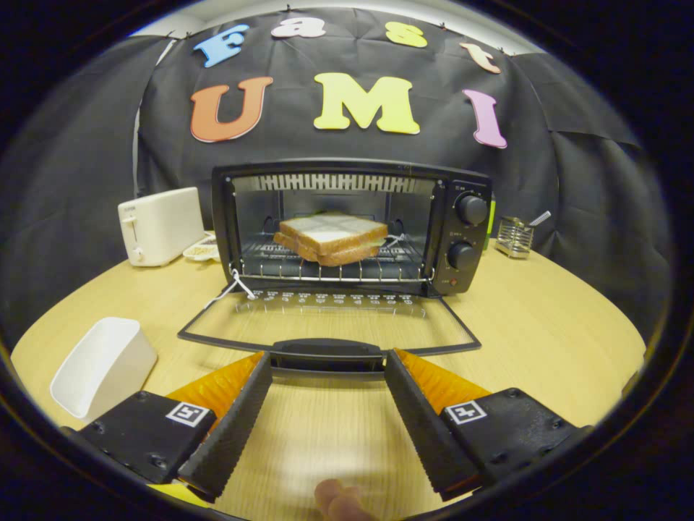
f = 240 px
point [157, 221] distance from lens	34.5 centimeters
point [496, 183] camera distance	69.4 centimeters
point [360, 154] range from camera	64.1 centimeters
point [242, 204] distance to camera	26.7 centimeters
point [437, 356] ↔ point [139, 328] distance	27.0 centimeters
